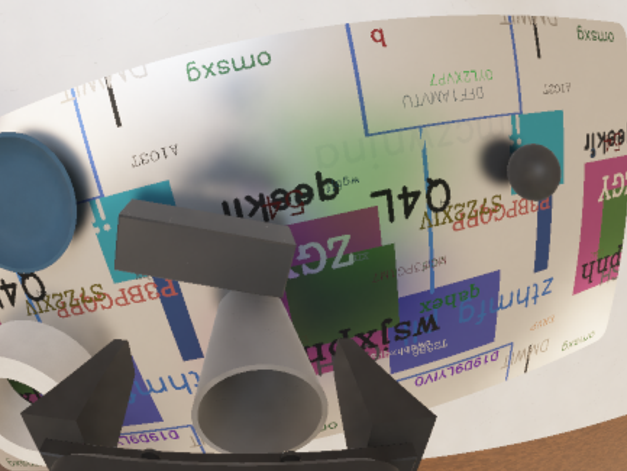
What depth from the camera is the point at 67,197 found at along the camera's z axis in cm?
21.5

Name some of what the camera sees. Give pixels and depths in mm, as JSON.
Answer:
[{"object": "ball", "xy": [533, 171], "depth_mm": 242}, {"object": "cup", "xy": [257, 394], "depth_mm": 237}, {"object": "block", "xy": [203, 248], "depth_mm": 218}, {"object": "bowl", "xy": [16, 202], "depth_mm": 214}]

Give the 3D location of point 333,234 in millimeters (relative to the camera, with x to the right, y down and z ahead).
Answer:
(13, -1, 268)

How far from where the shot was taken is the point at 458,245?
0.289m

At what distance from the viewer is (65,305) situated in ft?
0.815

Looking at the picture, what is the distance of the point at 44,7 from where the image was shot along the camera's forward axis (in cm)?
18.3

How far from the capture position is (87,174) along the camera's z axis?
8.80 inches

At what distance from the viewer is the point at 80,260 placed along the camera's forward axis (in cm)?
24.0

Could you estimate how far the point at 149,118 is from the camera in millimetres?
221

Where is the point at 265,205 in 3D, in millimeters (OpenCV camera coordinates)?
(-30, -19, 253)

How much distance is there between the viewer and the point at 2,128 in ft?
0.657
